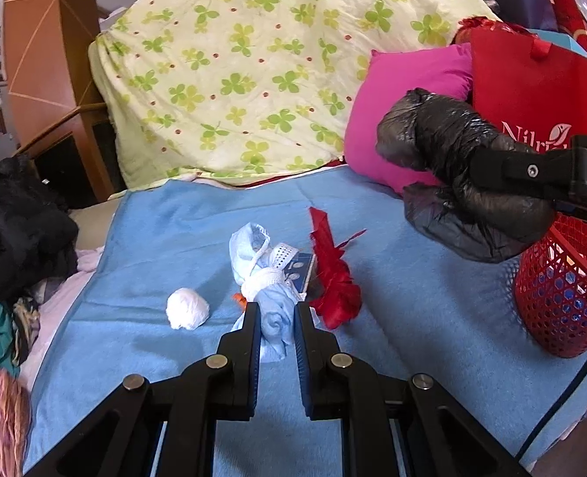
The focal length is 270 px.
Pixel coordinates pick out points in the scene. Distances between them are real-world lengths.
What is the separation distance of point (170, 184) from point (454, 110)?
68.6 cm

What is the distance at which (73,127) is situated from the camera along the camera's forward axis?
66.9 cm

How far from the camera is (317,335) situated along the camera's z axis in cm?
9.4

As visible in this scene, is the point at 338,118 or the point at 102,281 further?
the point at 338,118

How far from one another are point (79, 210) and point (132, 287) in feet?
2.039

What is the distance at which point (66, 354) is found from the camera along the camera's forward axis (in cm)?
28.6

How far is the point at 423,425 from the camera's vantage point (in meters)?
0.049

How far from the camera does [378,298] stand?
1.023 feet

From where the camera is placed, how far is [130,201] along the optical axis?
0.643 m

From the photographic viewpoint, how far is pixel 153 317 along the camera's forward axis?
1.141ft

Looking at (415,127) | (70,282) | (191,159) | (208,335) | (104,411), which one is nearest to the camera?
(104,411)

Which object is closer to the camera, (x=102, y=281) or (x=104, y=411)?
(x=104, y=411)

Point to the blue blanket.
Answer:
(405, 290)

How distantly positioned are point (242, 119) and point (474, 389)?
98.8cm

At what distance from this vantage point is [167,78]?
810mm

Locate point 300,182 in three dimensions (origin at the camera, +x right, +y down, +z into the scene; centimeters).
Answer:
(2.0, -15.1, 71.5)

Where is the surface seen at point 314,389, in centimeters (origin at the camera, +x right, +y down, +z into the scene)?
(0.7, 4.4, 7.0)

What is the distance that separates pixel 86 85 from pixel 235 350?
1.179 metres
